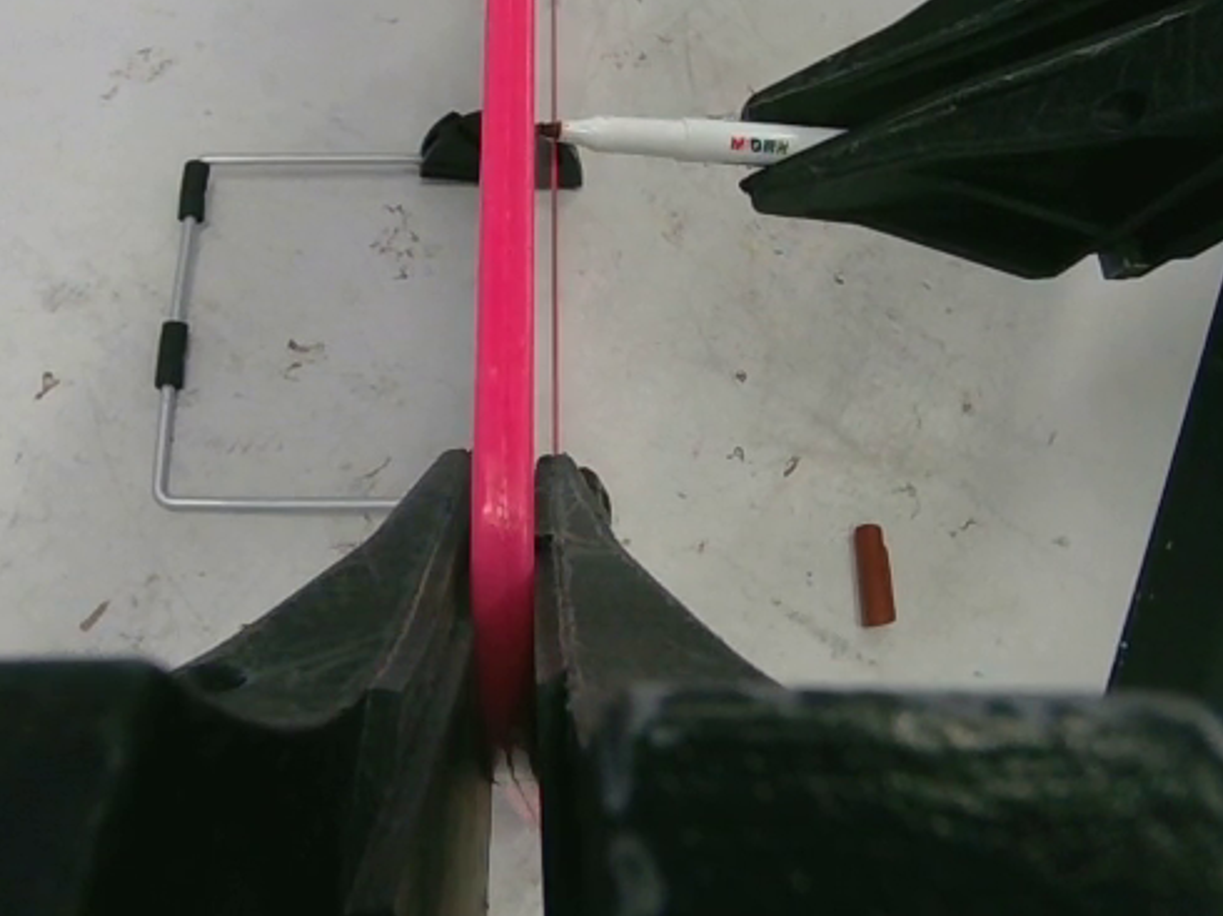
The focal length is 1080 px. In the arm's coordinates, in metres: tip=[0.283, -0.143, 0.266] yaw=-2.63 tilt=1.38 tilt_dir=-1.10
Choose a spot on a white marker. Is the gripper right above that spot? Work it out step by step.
White marker: at (720, 141)
Where the gripper would land: (379, 745)
Error right in the picture: about 0.052 m
Error up in the picture: about 0.101 m
Picture right, in the arm's axes = (cos(yaw), sin(yaw)) = (cos(-2.63), sin(-2.63)) = (-0.872, -0.490)
Picture up, in the arm's axes = (-sin(yaw), cos(yaw)) = (0.490, -0.872)
Move = error right * picture right + error up * picture up = 0.052 * (-0.872, -0.490) + 0.101 * (0.490, -0.872) = (0.004, -0.114) m
Target = tip + move = (0.283, -0.143) + (0.004, -0.114) = (0.287, -0.257) m
Length of the move = sqrt(0.004^2 + (-0.114)^2) = 0.114 m
Lined up (within 0.02 m)? 0.114 >= 0.02, so no
